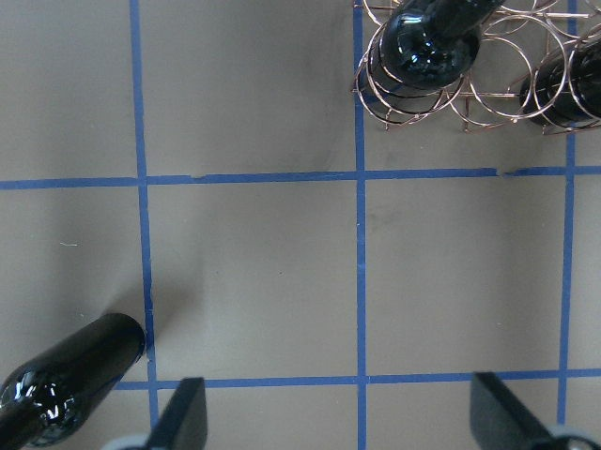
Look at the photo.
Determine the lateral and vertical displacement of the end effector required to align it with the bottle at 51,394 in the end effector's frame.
Go 20.8 centimetres left and 8.9 centimetres down.
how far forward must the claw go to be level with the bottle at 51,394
About 17.0 centimetres, forward only.
